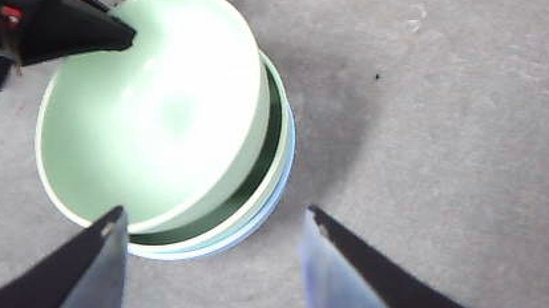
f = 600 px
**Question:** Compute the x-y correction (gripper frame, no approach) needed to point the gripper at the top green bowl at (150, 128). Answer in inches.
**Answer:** Left by 1.5 in; down by 2.8 in.

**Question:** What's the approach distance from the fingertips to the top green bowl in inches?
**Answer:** Approx. 8.5 in.

